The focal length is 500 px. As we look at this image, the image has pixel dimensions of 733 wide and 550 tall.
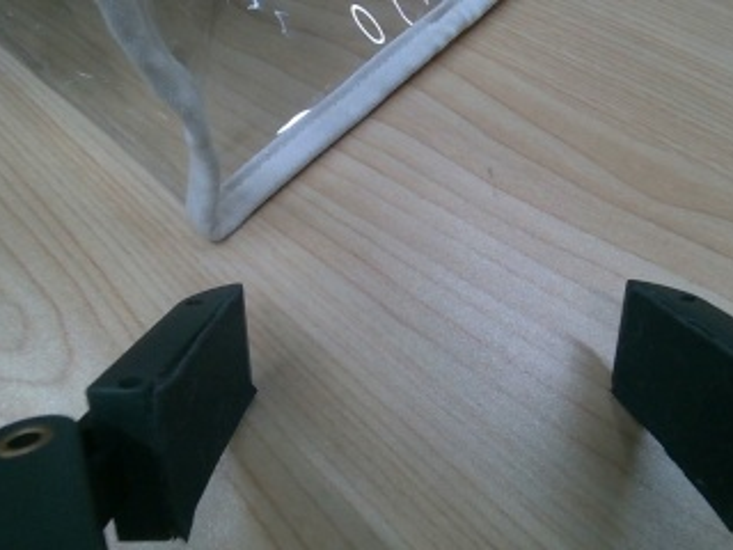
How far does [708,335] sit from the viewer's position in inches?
2.60

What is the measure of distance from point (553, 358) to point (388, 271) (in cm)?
4.2

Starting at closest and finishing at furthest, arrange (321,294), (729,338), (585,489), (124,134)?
(729,338) < (585,489) < (321,294) < (124,134)

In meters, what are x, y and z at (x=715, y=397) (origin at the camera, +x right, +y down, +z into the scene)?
(0.047, 0.016, 0.064)

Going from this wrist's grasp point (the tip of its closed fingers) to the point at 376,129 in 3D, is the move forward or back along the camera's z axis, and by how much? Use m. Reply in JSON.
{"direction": "forward", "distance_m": 0.029}

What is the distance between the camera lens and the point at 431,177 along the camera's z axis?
13.1 cm

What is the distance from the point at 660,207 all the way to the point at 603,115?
0.034m

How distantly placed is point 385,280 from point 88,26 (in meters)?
0.139

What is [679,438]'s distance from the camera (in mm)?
72

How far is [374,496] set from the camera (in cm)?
9.4

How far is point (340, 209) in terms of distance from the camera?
0.418ft

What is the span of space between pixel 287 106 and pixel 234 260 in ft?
0.172

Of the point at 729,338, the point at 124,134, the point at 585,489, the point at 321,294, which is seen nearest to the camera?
the point at 729,338

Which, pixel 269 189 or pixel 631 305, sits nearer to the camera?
pixel 631 305

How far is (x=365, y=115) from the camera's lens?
140 millimetres

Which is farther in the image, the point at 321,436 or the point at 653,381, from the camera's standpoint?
the point at 321,436

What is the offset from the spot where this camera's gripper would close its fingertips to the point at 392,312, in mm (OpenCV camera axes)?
(-8, 2, 1)

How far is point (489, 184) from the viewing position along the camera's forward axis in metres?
0.129

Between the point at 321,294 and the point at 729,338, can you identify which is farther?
the point at 321,294

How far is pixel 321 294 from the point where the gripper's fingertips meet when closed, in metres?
0.024

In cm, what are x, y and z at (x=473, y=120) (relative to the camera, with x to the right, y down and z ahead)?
(3.0, -4.4, 14.0)

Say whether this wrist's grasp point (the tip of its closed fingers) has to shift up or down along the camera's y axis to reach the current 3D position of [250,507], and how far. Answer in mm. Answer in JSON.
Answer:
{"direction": "down", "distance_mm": 37}

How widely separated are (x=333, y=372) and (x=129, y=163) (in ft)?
0.274

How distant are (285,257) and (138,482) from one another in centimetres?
6.7

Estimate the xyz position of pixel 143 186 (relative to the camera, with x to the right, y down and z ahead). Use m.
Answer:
(-0.059, -0.023, 0.134)

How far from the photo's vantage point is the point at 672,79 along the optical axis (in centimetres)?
14.5

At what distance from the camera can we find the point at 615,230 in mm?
120
